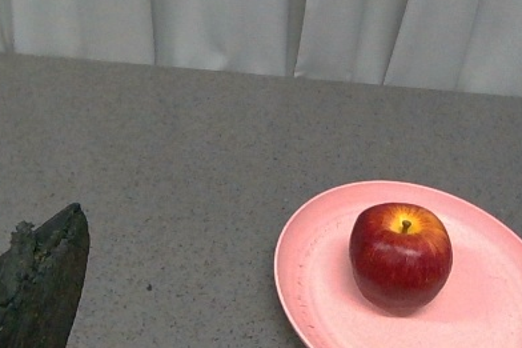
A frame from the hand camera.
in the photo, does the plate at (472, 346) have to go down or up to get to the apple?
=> up
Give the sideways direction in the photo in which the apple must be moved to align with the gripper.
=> left
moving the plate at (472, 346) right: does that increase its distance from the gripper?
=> Yes
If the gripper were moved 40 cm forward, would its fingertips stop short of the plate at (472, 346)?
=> No
